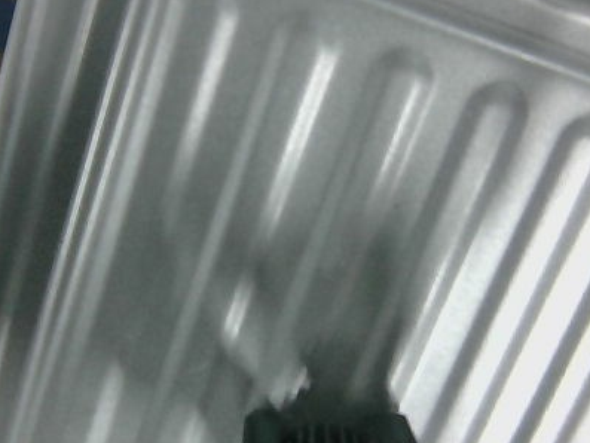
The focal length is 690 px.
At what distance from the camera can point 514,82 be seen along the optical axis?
0.135 meters

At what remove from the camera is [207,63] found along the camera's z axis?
5.11 inches

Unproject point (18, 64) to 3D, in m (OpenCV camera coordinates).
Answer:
(-0.052, -0.029, 0.127)

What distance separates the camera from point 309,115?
0.134 metres

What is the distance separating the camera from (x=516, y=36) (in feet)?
0.433

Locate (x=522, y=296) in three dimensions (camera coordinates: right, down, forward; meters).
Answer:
(0.048, 0.016, 0.147)

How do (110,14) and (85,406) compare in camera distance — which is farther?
(85,406)

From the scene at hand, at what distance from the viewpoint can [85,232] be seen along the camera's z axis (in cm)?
13.7

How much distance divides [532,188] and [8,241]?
10.6cm

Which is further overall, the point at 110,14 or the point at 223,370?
the point at 223,370

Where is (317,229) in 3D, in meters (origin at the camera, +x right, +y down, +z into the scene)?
(0.004, 0.002, 0.140)

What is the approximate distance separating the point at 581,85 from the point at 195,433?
10.8 cm

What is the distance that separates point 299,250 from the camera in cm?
14.1

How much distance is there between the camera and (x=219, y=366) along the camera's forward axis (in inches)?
5.81

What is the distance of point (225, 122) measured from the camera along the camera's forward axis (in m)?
0.133

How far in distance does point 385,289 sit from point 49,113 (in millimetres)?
76

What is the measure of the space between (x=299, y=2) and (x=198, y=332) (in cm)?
7.0

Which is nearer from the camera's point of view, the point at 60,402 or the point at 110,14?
the point at 110,14

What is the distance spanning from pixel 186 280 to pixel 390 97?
55 mm

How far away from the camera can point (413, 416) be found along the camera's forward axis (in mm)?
154
